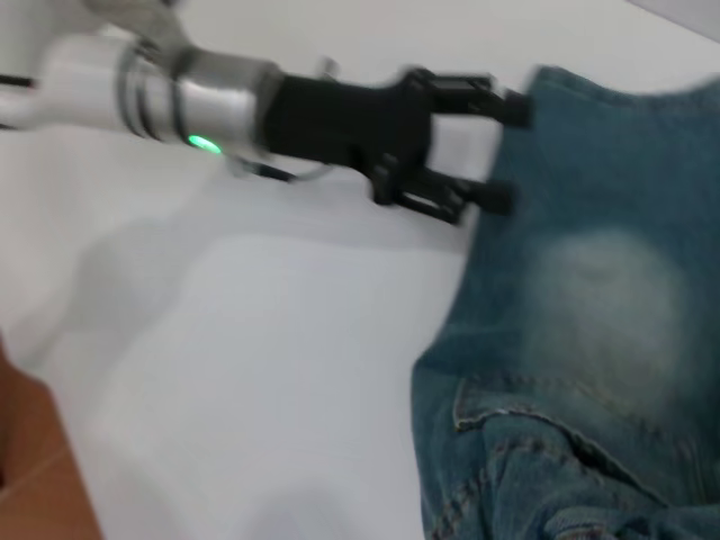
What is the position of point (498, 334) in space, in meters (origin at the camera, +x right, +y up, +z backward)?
(0.083, -0.040, -0.432)

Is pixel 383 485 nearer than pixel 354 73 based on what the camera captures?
Yes

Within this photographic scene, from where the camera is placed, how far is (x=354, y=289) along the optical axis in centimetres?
48.6

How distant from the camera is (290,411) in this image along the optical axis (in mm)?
445

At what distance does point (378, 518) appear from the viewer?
1.276 ft

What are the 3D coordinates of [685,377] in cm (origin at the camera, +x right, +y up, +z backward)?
(18.1, -6.0, -39.2)

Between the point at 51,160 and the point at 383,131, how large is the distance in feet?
1.462

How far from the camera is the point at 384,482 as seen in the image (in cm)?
40.0

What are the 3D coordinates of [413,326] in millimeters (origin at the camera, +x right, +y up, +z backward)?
(30, -37, -453)

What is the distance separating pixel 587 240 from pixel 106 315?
370 millimetres

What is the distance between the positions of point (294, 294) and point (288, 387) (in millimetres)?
75

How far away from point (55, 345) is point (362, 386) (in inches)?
10.47

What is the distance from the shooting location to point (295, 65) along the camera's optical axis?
66.0 centimetres

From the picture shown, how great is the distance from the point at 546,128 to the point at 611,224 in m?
0.100

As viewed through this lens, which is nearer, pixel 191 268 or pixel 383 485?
pixel 383 485

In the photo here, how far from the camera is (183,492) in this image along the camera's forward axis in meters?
0.436

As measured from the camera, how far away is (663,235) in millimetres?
440

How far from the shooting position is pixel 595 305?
1.404 feet

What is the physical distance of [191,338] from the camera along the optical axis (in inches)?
19.93

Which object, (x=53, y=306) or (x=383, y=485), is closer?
(x=383, y=485)

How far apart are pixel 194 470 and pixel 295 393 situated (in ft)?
0.264
